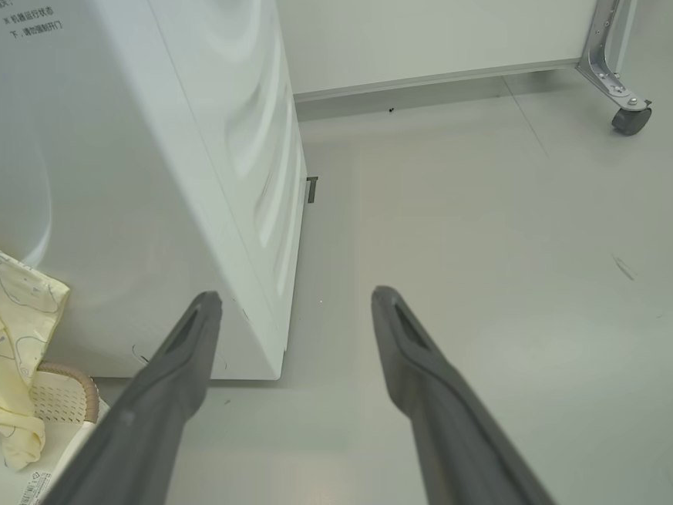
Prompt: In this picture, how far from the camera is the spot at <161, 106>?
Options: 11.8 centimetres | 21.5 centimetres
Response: 21.5 centimetres

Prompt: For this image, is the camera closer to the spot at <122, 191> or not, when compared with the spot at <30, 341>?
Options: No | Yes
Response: Yes

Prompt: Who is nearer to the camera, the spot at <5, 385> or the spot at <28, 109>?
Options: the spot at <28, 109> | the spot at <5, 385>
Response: the spot at <28, 109>

